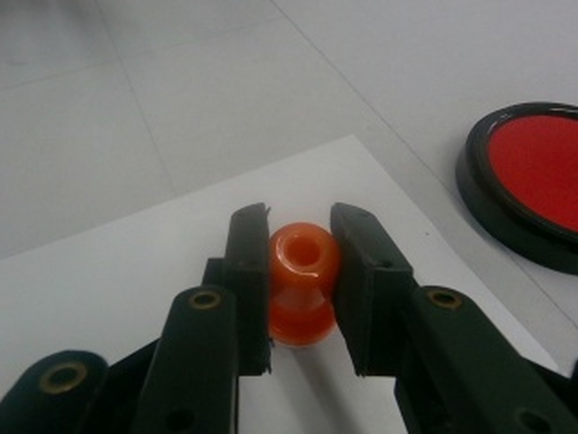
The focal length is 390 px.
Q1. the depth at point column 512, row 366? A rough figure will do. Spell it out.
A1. Five centimetres.

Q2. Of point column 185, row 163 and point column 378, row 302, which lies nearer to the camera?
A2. Point column 378, row 302.

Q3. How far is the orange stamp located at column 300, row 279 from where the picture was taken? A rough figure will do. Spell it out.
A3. Eight centimetres.

